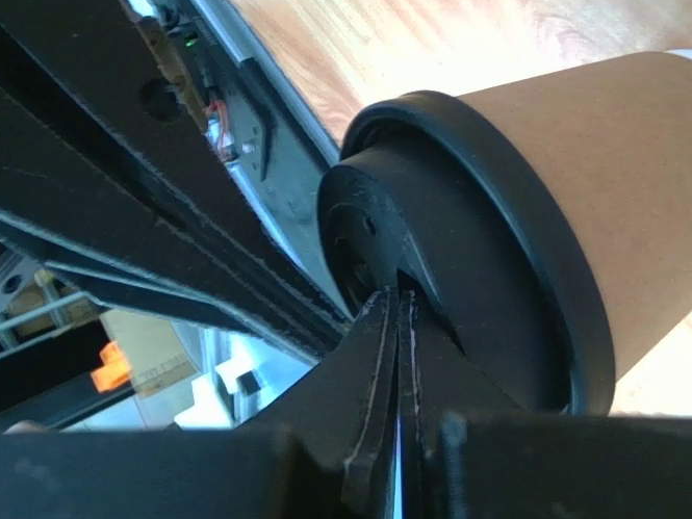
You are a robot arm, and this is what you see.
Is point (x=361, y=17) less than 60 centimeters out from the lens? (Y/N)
Y.
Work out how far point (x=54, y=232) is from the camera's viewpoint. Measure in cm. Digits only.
13.0
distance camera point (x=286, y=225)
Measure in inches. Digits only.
20.4
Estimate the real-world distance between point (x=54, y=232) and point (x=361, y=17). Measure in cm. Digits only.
22.3
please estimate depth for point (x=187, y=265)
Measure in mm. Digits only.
143
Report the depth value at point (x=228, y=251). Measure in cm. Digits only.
14.8
